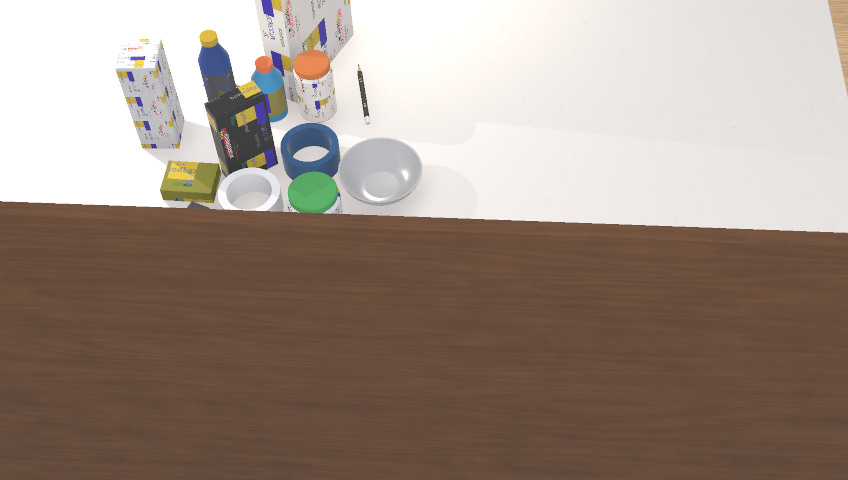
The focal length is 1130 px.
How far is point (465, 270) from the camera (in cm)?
135.6
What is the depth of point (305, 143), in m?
1.990
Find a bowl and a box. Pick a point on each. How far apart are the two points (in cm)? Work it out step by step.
Bowl: at (380, 171), depth ≈ 195.6 cm
Box: at (150, 93), depth ≈ 188.9 cm
Offset across the image ≈ 40.1 cm
Depth offset = 195.6 - 188.9 = 6.7 cm
Distance = sqrt(offset across the image^2 + depth offset^2) = sqrt(40.1^2 + 6.7^2) = 40.7 cm
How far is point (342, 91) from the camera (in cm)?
207.5
